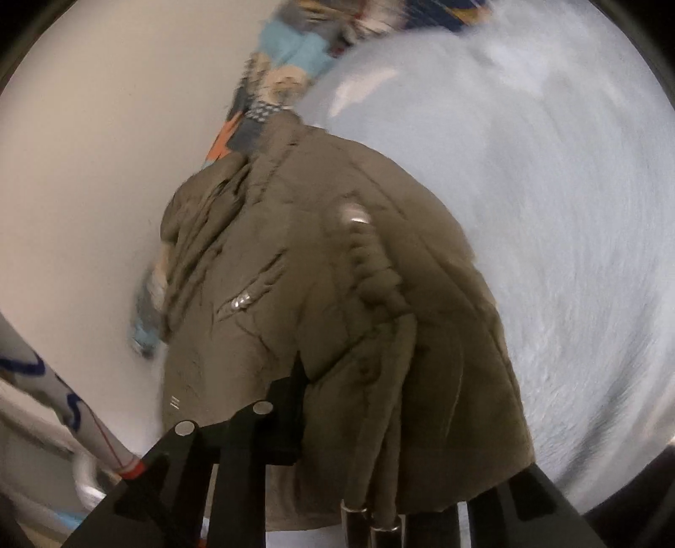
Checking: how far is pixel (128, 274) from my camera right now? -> Pixel (128, 274) sits about 120 centimeters away.
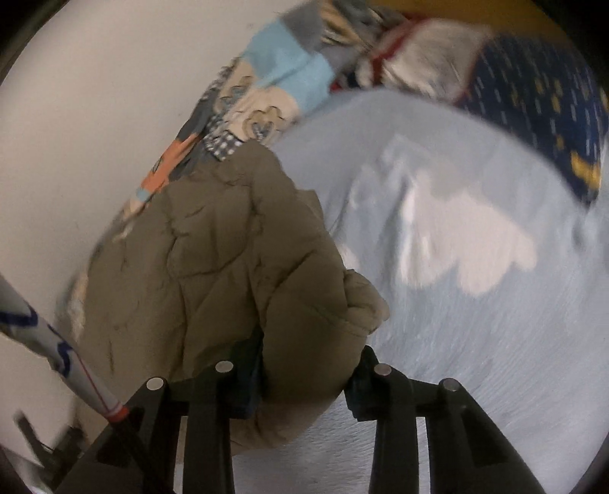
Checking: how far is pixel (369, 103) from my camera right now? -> Pixel (369, 103) sits about 36 centimeters away.
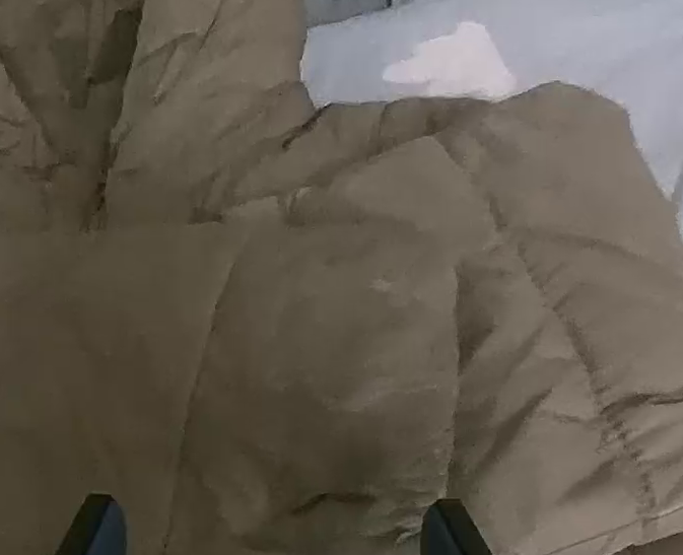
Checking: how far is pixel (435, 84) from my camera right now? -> Pixel (435, 84) sits about 40 centimeters away.
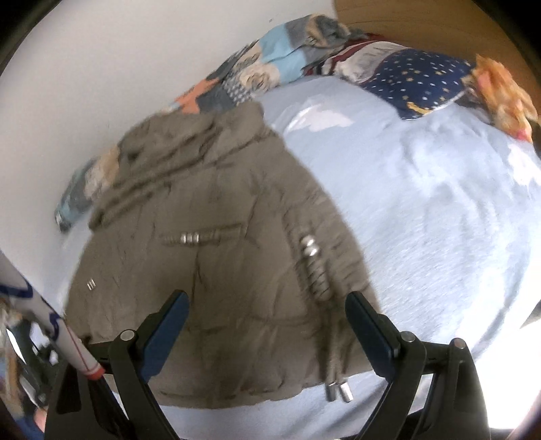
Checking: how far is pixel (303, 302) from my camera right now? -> Pixel (303, 302) sits about 14 centimeters away.
